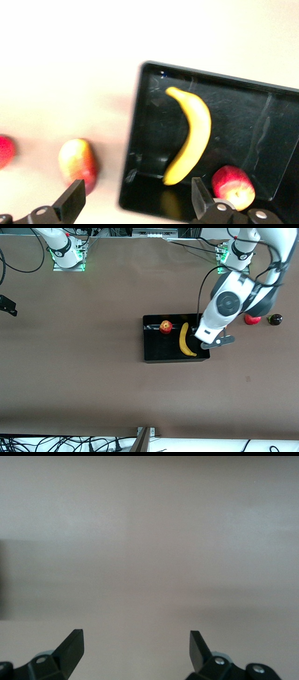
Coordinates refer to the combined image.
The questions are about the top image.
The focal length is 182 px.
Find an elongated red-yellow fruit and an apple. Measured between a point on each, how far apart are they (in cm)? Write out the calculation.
Elongated red-yellow fruit: at (78, 160), depth ~ 35.6 cm
Apple: at (233, 187), depth ~ 33.4 cm
Gap across the image ~ 30.0 cm
Depth gap = 35.6 - 33.4 = 2.2 cm
Total distance = sqrt(gap across the image**2 + depth gap**2) = sqrt(30.0**2 + 2.2**2) = 30.1 cm
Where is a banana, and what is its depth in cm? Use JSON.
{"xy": [192, 135], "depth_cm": 32.8}
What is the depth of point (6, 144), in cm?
37.9
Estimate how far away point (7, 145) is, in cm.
37.8
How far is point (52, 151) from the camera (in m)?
0.403
